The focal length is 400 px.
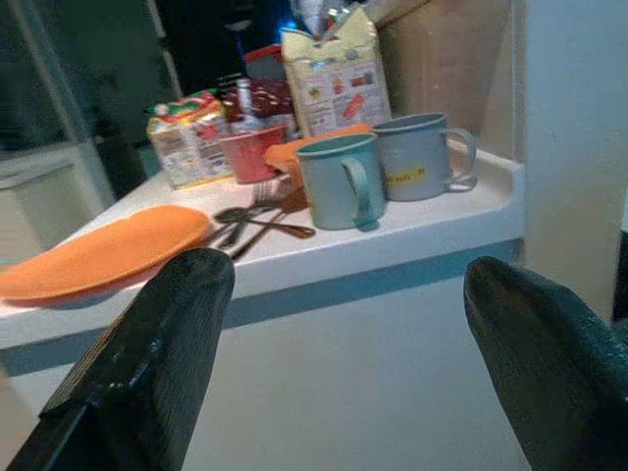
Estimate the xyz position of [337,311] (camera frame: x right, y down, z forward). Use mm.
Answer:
(19, 81, 415)

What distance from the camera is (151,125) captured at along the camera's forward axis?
75.8 cm

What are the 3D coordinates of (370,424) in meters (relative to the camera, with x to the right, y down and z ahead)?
(0.062, 0.228, 0.477)

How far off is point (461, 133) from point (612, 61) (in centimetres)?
13.4

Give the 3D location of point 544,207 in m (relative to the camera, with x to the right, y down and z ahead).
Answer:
(0.209, -0.024, 0.372)

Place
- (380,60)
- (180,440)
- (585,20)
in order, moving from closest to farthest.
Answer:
(180,440), (585,20), (380,60)

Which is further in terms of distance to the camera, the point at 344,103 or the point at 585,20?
the point at 344,103

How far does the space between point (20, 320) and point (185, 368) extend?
1.370 feet

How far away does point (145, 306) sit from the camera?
71 millimetres

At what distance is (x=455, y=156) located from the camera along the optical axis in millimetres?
459

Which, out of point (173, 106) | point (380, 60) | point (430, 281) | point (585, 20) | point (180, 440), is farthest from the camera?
point (173, 106)

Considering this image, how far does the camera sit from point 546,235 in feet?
1.26

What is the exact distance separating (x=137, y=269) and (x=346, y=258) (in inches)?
8.03

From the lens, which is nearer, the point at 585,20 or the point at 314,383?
the point at 585,20

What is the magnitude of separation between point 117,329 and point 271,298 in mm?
346

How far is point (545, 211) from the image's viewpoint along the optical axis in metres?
0.37

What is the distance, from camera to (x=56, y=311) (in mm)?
388

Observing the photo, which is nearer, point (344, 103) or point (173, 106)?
point (344, 103)

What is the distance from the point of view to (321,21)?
712mm

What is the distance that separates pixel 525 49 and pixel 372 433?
0.43 meters

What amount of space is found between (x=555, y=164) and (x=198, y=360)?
37.3 cm

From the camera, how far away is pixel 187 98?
2.748 feet

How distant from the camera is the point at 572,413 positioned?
2.44 inches
